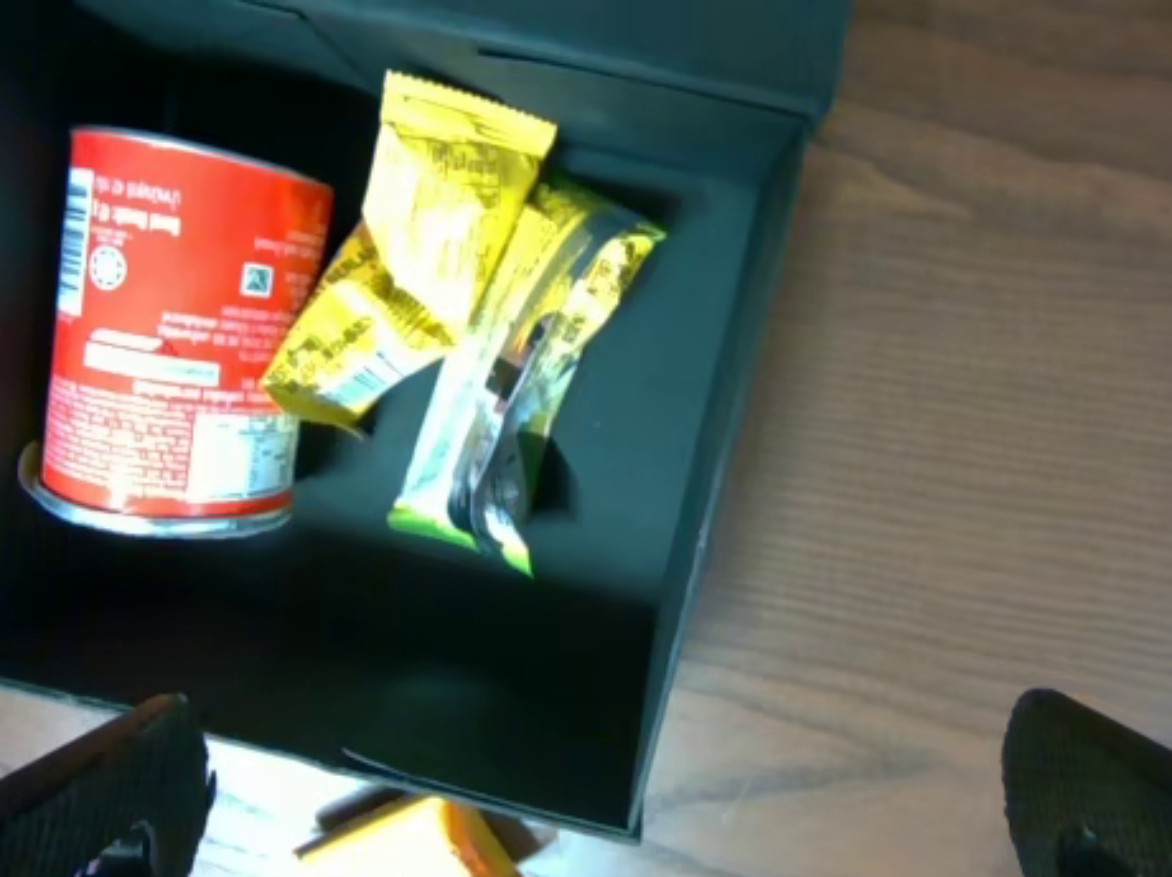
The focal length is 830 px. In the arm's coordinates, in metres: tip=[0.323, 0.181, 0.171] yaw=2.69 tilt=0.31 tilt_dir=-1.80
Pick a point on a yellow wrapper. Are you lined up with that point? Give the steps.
Yellow wrapper: at (461, 151)
Where the gripper would land: (633, 491)
Offset right in the picture ≈ -0.046 m
Offset up in the picture ≈ 0.098 m
Picture right, in the arm's axes = (cos(yaw), sin(yaw)) = (cos(2.69), sin(2.69)) = (-0.900, 0.436)
Picture up, in the arm's axes = (-sin(yaw), cos(yaw)) = (-0.436, -0.900)
Move = offset right × picture right + offset up × picture up = -0.046 × (-0.900, 0.436) + 0.098 × (-0.436, -0.900) = (-0.001, -0.108) m
Target = tip + move = (0.323, 0.181) + (-0.001, -0.108) = (0.322, 0.073) m
Length of the move = √((-0.001)² + (-0.108)²) = 0.108 m
Lined up (within 0.02 m)? 0.108 ≥ 0.02, so no
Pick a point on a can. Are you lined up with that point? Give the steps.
Can: at (197, 224)
Where the gripper would land: (633, 491)
Offset right in the picture ≈ -0.107 m
Offset up in the picture ≈ 0.076 m
Picture right, in the arm's axes = (cos(yaw), sin(yaw)) = (cos(2.69), sin(2.69)) = (-0.900, 0.436)
Picture up, in the arm's axes = (-sin(yaw), cos(yaw)) = (-0.436, -0.900)
Move = offset right × picture right + offset up × picture up = -0.107 × (-0.900, 0.436) + 0.076 × (-0.436, -0.900) = (0.063, -0.115) m
Target = tip + move = (0.323, 0.181) + (0.063, -0.115) = (0.386, 0.066) m
Length of the move = √(0.063² + (-0.115)²) = 0.131 m
Lined up (within 0.02 m)? 0.131 ≥ 0.02, so no
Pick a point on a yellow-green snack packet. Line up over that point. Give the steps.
Yellow-green snack packet: at (580, 245)
Where the gripper would land: (633, 491)
Offset right in the picture ≈ -0.015 m
Offset up in the picture ≈ 0.075 m
Picture right, in the arm's axes = (cos(yaw), sin(yaw)) = (cos(2.69), sin(2.69)) = (-0.900, 0.436)
Picture up, in the arm's axes = (-sin(yaw), cos(yaw)) = (-0.436, -0.900)
Move = offset right × picture right + offset up × picture up = -0.015 × (-0.900, 0.436) + 0.075 × (-0.436, -0.900) = (-0.019, -0.074) m
Target = tip + move = (0.323, 0.181) + (-0.019, -0.074) = (0.304, 0.107) m
Length of the move = √((-0.019)² + (-0.074)²) = 0.076 m
Lined up before moving (within 0.02 m)? 0.076 ≥ 0.02, so no
